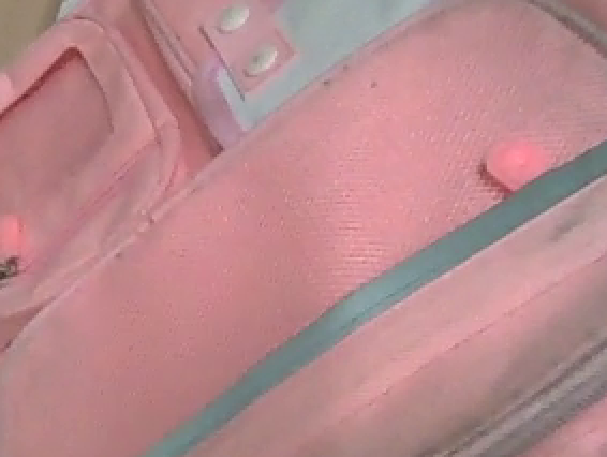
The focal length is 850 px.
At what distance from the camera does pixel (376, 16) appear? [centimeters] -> 29.3
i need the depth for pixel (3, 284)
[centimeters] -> 33.9
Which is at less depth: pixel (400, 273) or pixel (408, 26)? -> pixel (400, 273)
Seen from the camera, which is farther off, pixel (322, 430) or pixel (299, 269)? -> pixel (299, 269)
